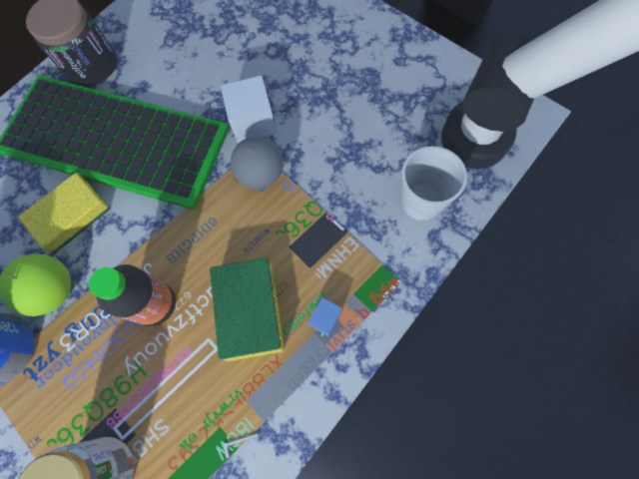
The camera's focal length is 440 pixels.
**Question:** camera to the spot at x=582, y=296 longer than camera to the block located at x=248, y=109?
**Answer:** Yes

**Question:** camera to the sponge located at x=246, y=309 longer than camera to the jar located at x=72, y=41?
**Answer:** No

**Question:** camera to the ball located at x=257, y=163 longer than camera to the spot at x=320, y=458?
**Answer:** No

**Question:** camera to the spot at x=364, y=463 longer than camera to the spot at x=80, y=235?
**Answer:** Yes

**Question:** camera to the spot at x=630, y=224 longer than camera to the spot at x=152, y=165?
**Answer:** Yes

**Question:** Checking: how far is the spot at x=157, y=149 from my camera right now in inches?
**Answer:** 23.3

